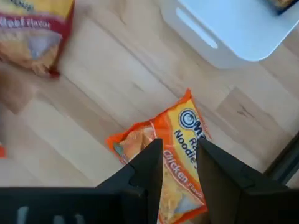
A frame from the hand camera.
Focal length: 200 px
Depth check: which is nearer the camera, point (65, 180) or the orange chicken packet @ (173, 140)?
The orange chicken packet @ (173, 140).
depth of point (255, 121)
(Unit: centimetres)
Its depth is about 24.6 centimetres.
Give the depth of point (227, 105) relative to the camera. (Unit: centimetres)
That's 24.8 centimetres.
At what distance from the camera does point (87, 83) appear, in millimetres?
About 255 millimetres.
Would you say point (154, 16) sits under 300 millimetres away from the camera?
yes
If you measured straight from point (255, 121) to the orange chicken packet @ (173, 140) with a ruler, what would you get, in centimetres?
I'd say 11.3 centimetres.
